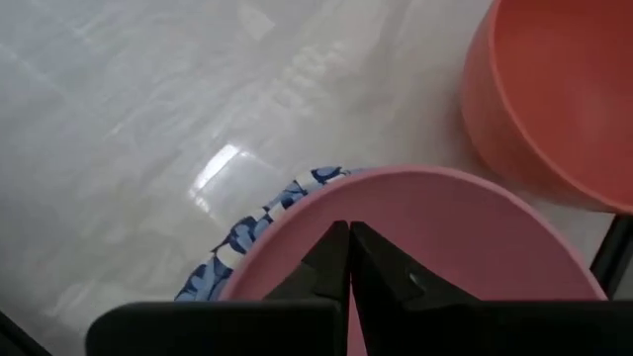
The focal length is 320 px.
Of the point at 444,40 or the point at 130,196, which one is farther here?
the point at 444,40

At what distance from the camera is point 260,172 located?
19.9cm

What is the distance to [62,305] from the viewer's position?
16.7 centimetres

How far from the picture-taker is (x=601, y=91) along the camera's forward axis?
217mm

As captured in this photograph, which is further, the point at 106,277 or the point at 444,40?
the point at 444,40

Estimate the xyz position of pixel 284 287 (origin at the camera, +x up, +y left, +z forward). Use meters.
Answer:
(-0.021, 0.007, 0.064)

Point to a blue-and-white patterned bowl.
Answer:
[235,243]

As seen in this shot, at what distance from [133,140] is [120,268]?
73mm

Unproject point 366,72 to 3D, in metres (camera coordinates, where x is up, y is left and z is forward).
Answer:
(0.075, -0.032, 0.222)

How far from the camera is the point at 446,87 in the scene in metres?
0.229

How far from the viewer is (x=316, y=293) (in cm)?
6.1

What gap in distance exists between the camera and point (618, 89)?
214 millimetres

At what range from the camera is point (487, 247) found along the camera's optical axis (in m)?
0.143

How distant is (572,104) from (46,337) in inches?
13.61

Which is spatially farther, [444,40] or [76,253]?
[444,40]

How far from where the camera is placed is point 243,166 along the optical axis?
7.78 inches

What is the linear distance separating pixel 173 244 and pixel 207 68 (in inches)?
4.38

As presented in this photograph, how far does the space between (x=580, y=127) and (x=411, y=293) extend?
0.756ft
